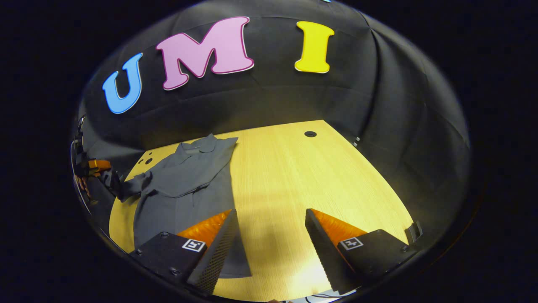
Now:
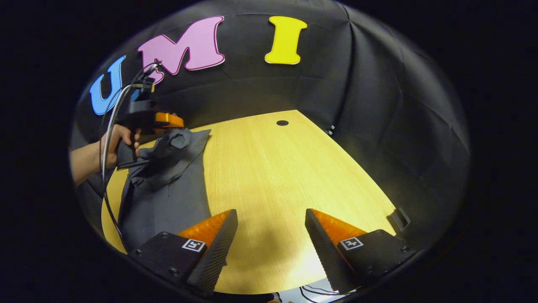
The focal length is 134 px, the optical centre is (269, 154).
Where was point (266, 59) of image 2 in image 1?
[296, 67]
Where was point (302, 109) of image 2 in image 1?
[329, 120]
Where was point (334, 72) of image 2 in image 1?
[360, 82]
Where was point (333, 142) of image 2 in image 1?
[359, 154]
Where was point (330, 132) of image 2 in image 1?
[355, 144]
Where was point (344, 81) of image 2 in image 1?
[370, 91]
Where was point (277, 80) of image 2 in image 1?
[306, 89]
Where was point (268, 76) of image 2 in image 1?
[297, 84]
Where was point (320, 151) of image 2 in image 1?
[349, 165]
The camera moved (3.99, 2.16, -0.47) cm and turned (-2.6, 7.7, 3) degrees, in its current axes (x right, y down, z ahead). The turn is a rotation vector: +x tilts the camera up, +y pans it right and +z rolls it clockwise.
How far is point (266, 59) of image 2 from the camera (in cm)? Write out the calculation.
In image 1: (296, 67)
Lens distortion: too large to triangulate
Depth ~ 40.1 cm
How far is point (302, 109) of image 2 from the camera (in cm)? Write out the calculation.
In image 1: (329, 120)
Lens distortion: too large to triangulate
Depth ~ 67.5 cm
